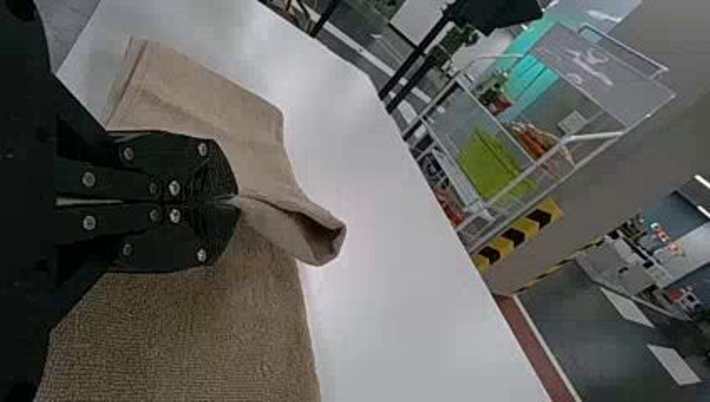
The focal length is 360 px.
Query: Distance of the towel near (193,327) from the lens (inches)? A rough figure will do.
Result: 9in
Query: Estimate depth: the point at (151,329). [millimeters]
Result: 213mm
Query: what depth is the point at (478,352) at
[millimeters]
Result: 437mm
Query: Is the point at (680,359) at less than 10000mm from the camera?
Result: Yes
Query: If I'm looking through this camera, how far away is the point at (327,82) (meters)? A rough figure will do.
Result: 0.77m
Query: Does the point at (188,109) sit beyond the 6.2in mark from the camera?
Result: Yes
